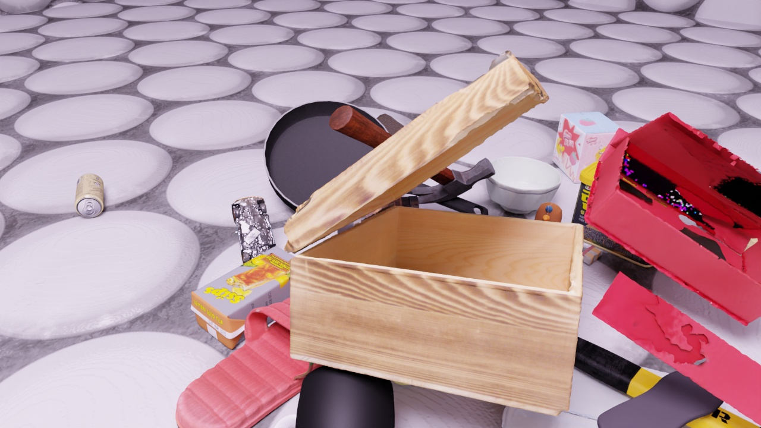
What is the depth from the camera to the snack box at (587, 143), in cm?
95.6
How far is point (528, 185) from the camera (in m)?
0.826
